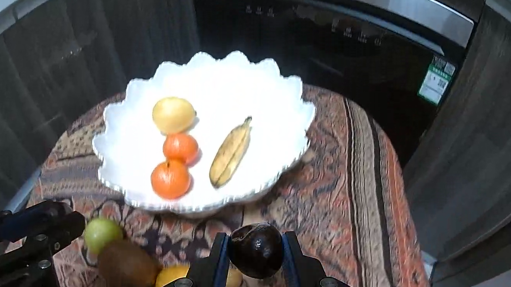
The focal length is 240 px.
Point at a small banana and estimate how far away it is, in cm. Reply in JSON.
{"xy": [231, 154], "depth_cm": 27.8}
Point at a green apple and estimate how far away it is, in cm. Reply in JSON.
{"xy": [102, 234], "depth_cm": 21.3}
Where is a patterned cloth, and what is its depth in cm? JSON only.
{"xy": [348, 181], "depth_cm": 28.7}
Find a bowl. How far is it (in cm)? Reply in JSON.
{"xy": [274, 103], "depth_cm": 32.2}
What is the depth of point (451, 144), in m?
0.34
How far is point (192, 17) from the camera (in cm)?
50.5
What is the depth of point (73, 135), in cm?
35.4
